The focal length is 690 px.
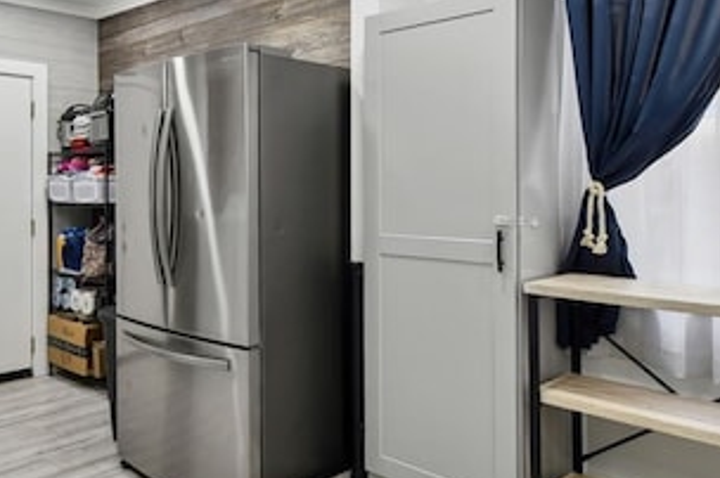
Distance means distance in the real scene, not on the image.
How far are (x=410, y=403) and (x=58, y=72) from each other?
12.6 ft

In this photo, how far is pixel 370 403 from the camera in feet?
9.73

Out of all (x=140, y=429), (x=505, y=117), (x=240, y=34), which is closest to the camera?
(x=505, y=117)

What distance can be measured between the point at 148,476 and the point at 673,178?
2559mm

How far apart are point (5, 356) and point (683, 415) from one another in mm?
4196

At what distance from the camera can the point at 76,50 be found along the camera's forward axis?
5154 mm

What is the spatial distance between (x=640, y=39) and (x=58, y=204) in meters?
4.06

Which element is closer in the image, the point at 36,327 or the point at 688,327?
the point at 688,327

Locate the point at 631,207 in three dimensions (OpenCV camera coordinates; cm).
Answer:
(101, -13, 277)

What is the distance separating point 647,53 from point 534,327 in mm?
1061

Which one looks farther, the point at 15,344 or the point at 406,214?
the point at 15,344

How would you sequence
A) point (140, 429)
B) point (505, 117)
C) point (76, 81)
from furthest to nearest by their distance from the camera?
point (76, 81)
point (140, 429)
point (505, 117)

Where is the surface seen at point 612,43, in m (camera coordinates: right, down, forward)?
(0.92, -0.73, 2.68)

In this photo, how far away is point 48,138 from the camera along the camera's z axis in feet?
16.2

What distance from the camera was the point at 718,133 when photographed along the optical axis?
8.45 feet

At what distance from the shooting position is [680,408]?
240cm

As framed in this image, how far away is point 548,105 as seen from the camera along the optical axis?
261 centimetres

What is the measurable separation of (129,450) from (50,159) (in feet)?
8.55

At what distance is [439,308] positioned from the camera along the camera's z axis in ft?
8.92

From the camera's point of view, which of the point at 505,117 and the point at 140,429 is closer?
the point at 505,117

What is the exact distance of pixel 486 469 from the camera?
2.60 meters

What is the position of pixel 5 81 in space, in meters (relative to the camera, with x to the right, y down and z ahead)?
(-2.48, -1.10, 4.56)

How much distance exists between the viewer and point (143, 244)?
3.12 meters
